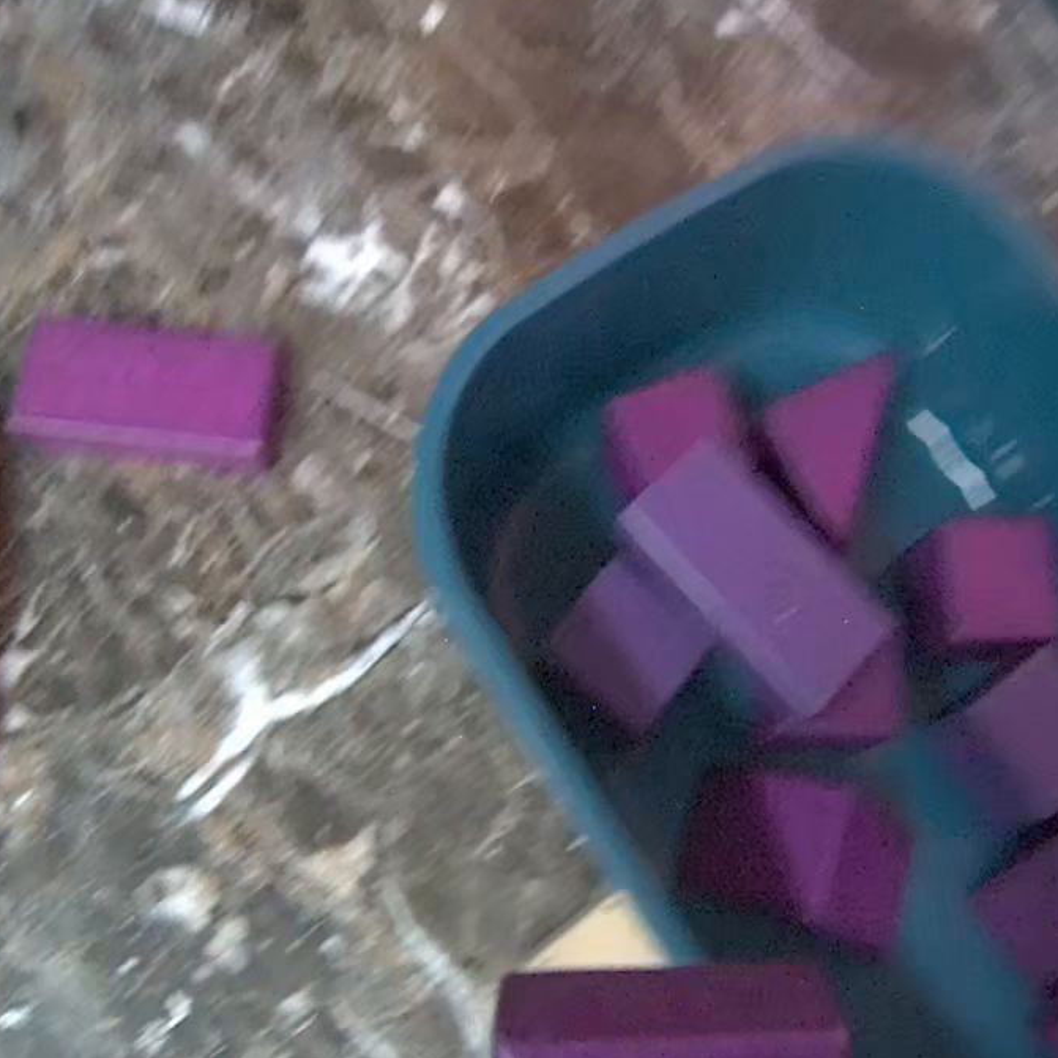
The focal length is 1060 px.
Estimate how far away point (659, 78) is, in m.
0.33
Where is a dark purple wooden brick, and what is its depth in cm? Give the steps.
Pixel: (711, 527)
Edge pixels: (663, 475), (852, 675)
Apparent span = √((852 - 663)² + (675 - 475)²) = 275 px
True span ≈ 6.0 cm
Distance from the camera = focal length · true span / apparent span = 1060 · 6.0 / 275 = 23.1 cm
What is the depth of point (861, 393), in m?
0.28
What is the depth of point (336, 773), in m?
0.26
